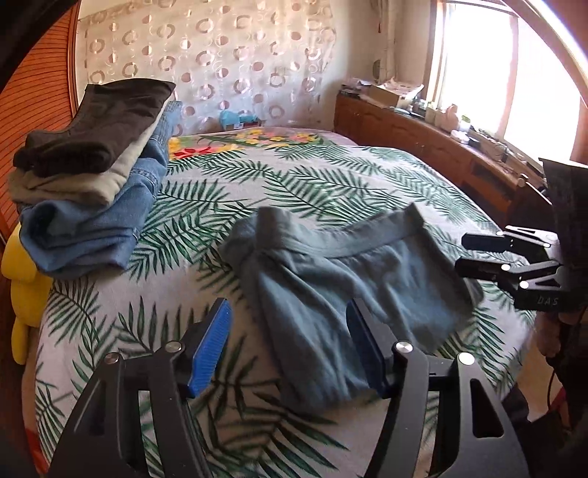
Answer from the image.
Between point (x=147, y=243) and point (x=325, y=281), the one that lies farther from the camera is point (x=147, y=243).
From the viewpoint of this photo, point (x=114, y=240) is 15 cm away.
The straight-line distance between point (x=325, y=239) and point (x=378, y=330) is 11 cm.
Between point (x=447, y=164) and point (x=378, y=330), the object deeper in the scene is point (x=447, y=164).
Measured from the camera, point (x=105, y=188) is 13 cm away.
